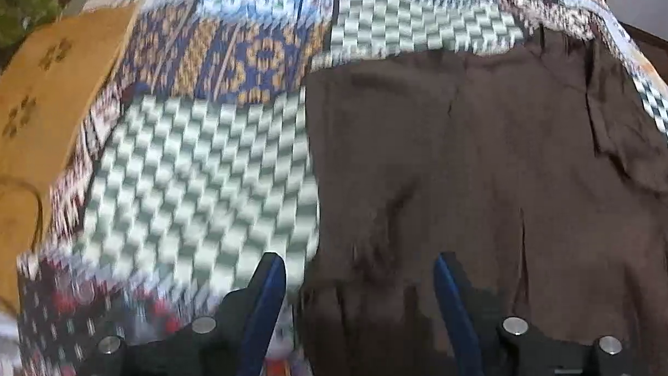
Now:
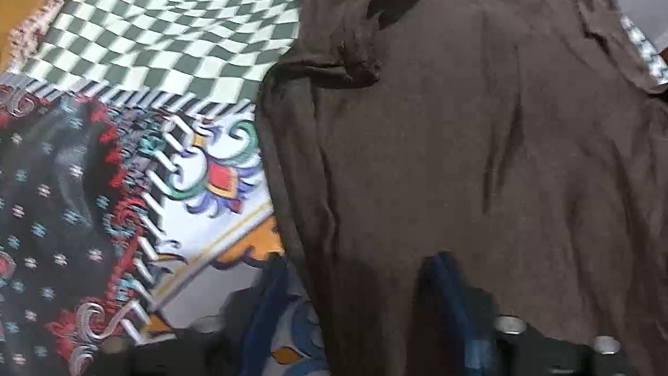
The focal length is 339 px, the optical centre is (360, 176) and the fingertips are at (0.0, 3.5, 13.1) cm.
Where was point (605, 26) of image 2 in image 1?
[618, 116]
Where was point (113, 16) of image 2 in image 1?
[144, 183]
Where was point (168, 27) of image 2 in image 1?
[199, 197]
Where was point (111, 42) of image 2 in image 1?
[150, 220]
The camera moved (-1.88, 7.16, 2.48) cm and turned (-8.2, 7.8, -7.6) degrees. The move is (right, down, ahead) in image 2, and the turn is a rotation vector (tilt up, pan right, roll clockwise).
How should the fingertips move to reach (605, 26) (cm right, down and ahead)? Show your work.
In image 1: (618, 116)
Lens distortion: too large to triangulate
Estimated depth ≈ 19.7 cm
Right of the camera ≈ 19.4 cm
Down from the camera ≈ -11.8 cm
Offset = (right, down, depth) − fingertips = (19.4, -11.8, 19.7) − (0.0, 3.5, 13.1) = (19.4, -15.3, 6.6) cm
Would the fingertips close on that exact spot? no
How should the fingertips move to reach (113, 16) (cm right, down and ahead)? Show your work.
In image 1: (144, 183)
Lens distortion: too large to triangulate
Estimated depth ≈ 19.6 cm
Right of the camera ≈ -19.9 cm
Down from the camera ≈ -12.9 cm
Offset = (right, down, depth) − fingertips = (-19.9, -12.9, 19.6) − (0.0, 3.5, 13.1) = (-19.9, -16.4, 6.5) cm
Would the fingertips close on that exact spot? no
